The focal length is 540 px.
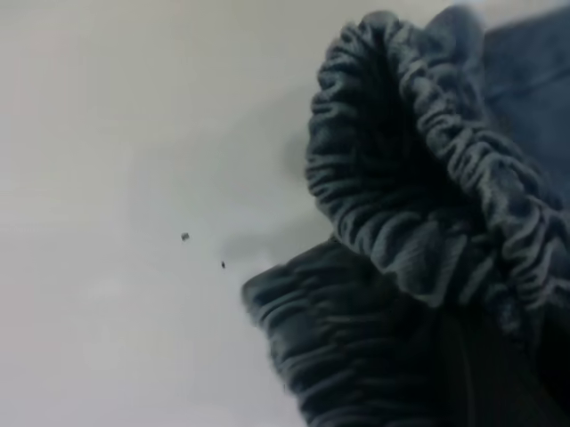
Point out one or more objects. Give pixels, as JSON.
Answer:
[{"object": "ruffled waistband", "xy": [419, 222]}]

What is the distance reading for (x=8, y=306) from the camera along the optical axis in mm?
290

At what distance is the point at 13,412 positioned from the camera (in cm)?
28.0
